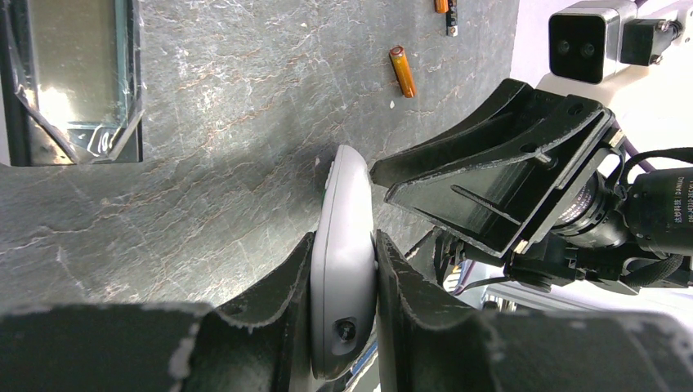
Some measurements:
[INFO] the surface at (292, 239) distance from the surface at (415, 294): 12.9 cm.
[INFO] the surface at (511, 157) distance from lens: 18.9 cm.
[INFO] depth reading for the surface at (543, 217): 20.9 cm.
